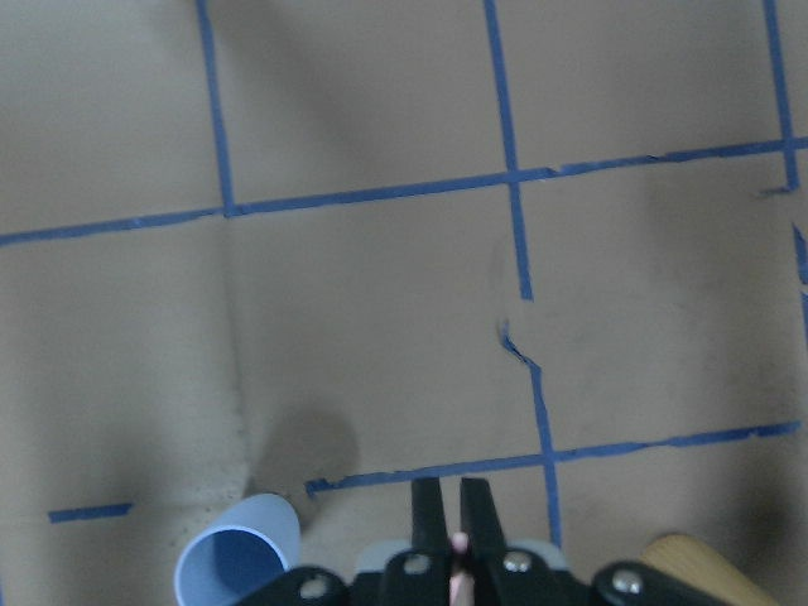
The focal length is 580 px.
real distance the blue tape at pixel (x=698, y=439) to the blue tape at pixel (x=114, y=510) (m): 0.502
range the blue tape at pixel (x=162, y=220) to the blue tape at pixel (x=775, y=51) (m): 0.537
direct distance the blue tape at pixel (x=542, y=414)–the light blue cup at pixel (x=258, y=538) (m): 0.261
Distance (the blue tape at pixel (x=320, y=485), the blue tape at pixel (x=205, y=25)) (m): 0.400
